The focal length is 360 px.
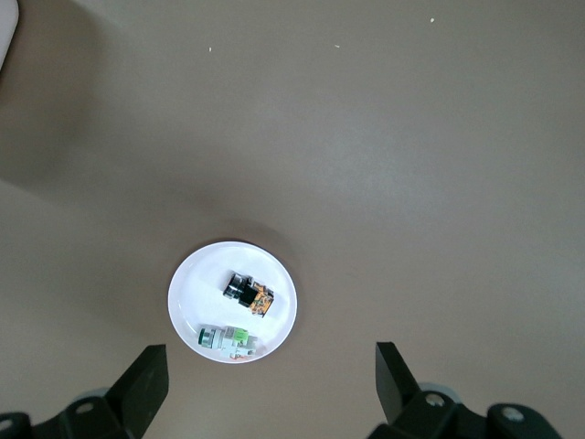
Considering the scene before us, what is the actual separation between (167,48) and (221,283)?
325 mm

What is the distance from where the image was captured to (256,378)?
543 millimetres

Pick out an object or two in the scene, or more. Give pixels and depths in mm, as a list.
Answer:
- switch [249,293]: 485 mm
- plate [196,283]: 506 mm

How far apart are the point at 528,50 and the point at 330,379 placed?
0.544 m

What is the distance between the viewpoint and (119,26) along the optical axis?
0.455 m

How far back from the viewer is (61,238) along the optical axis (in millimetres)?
500

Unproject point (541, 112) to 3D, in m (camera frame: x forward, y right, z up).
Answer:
(0.483, 0.340, 0.150)

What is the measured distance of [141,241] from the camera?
50.3 cm

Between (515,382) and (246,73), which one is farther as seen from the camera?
(515,382)

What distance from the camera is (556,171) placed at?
0.497m

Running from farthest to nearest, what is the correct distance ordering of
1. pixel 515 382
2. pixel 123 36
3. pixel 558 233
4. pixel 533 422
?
pixel 515 382 → pixel 558 233 → pixel 123 36 → pixel 533 422

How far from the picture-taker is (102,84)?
18.37 inches

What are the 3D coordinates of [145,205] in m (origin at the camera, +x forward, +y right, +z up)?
(0.495, -0.209, 0.022)

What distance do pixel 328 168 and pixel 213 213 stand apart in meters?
0.173

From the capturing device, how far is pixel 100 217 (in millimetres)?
496

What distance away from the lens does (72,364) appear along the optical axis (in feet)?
1.749

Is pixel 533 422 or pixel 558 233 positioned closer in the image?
pixel 533 422

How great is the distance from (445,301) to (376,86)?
1.074 feet
